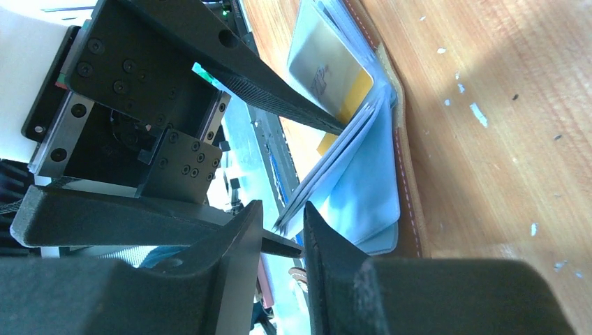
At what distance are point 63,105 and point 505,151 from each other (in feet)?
0.537

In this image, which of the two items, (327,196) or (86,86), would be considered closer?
(86,86)

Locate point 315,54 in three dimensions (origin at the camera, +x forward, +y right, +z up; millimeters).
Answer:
(168, 13, 62)

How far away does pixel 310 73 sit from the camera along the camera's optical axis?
181 millimetres

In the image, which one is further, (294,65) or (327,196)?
(294,65)

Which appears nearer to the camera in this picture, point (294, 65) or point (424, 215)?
point (424, 215)

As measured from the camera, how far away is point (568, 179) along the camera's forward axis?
0.077 meters

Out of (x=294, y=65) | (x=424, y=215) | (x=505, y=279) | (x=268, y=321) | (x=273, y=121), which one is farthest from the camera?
(x=268, y=321)

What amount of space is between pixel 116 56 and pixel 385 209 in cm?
13.0

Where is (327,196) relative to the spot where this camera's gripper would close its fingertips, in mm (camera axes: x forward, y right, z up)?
(19, 25, 2)

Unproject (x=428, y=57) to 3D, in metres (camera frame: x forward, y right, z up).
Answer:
(0.111, 0.050, 0.040)

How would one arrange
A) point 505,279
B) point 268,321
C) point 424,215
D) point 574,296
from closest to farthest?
point 505,279 < point 574,296 < point 424,215 < point 268,321

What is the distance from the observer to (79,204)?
0.116 meters

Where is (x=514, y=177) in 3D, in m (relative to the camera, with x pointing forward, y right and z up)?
(0.090, 0.067, -0.004)

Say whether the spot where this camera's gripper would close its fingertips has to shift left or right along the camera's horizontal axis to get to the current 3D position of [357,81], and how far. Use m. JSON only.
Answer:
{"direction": "right", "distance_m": 0.036}

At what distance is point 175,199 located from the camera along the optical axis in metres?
0.175

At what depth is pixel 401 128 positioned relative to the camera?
4.96 inches

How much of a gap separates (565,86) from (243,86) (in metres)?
0.121

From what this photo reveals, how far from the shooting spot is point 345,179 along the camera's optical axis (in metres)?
0.156

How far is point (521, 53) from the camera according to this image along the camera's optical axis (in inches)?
3.18

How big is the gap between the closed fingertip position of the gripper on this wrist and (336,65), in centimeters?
7.6

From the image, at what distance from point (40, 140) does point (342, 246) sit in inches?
5.05

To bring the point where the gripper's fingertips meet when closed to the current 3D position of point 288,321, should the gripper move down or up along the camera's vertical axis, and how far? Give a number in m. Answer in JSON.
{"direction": "down", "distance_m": 0.272}

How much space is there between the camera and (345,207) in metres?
0.158

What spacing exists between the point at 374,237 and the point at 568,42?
0.096 metres

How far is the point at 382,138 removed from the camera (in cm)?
12.9

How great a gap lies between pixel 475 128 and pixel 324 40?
9.0cm
